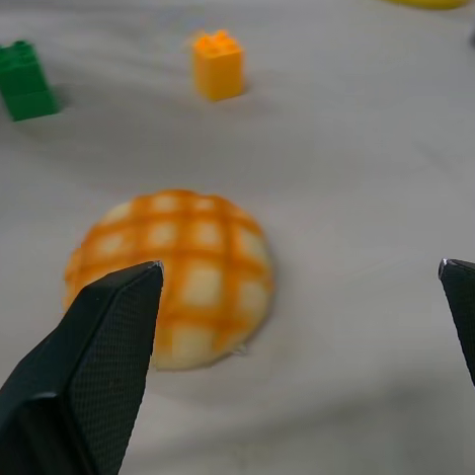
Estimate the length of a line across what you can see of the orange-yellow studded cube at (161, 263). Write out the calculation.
Real size ≈ 8.9 cm
Endpoints: (97, 222), (258, 326)
Apparent size = √((258 − 97)² + (326 − 222)²) = 192 px
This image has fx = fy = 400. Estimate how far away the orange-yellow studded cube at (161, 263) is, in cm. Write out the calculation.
Depth = focal length × real size / apparent size = 400 × 8.9 / 192 = 18.5 cm
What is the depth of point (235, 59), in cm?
30.4
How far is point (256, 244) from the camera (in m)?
0.19
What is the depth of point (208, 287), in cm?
16.5
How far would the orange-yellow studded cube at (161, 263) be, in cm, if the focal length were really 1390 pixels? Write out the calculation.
Depth = focal length × real size / apparent size = 1390 × 8.9 / 192 = 64.4 cm
